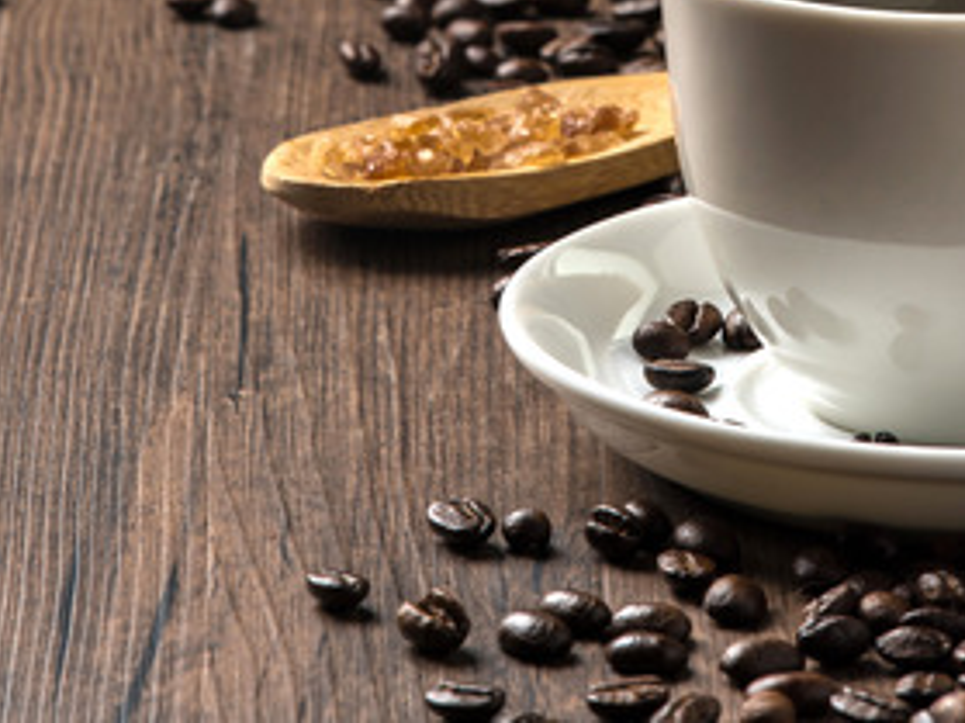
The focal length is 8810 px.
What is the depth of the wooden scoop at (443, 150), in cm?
146.8
